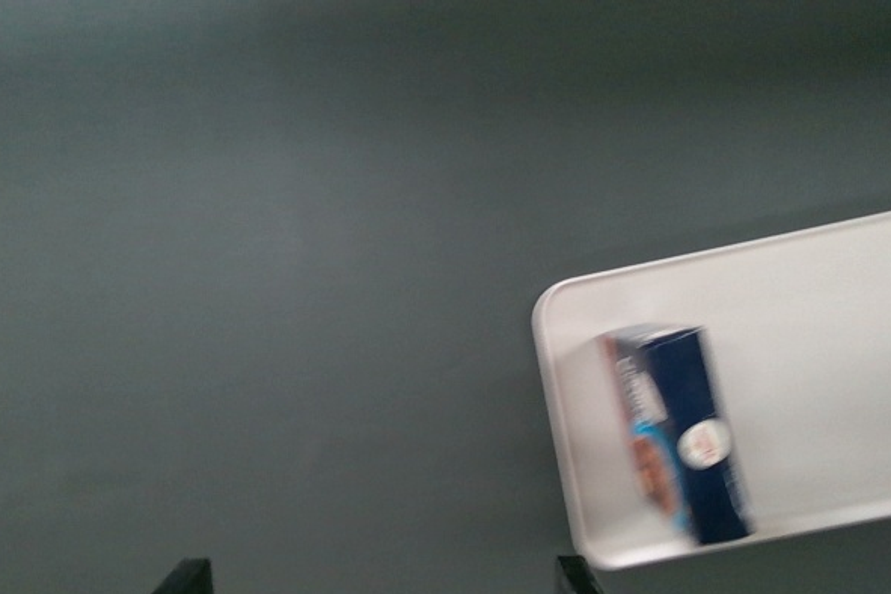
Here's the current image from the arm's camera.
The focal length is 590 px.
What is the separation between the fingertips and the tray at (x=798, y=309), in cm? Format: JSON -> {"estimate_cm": 44.9}
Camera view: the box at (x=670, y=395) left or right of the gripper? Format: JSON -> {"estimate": "right"}
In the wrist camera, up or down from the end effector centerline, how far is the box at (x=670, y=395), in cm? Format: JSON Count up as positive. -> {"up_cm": 0.8}
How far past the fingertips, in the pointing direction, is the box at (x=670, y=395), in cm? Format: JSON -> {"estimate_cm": 17.9}
